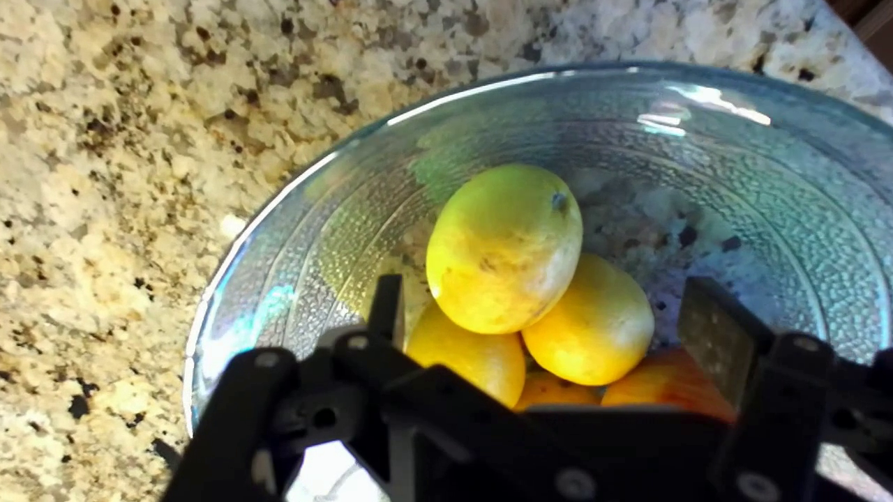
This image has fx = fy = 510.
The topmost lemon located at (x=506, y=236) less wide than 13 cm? Yes
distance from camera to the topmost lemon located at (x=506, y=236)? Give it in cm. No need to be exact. 18
